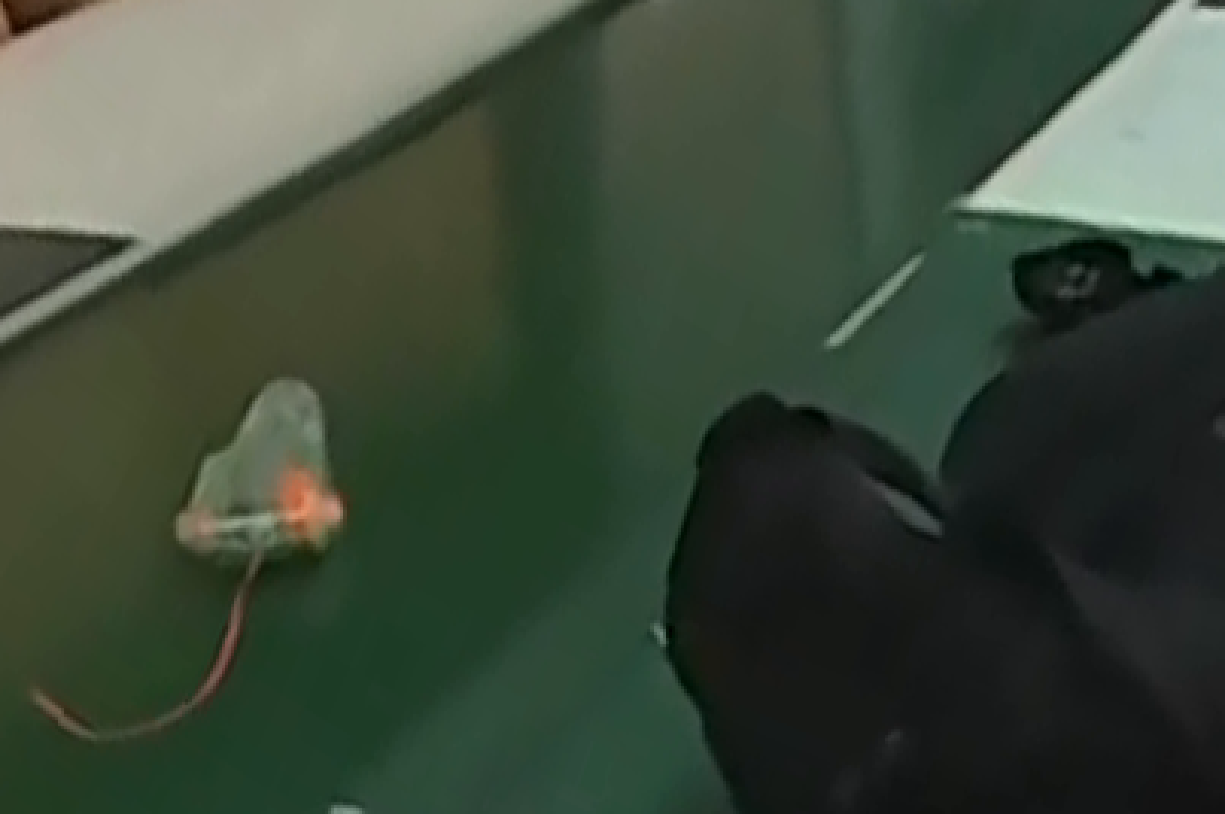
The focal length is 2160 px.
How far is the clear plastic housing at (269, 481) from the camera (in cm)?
86.6
